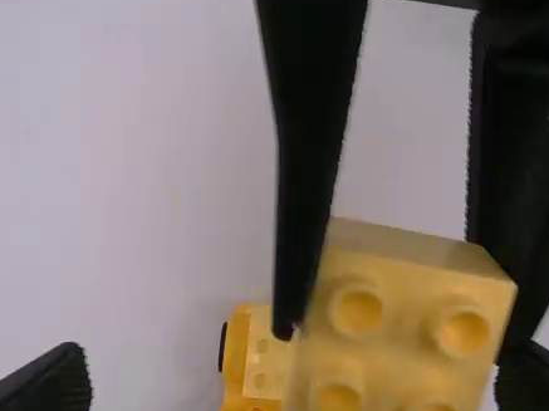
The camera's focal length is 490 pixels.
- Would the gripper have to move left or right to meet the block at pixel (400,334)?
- Right.
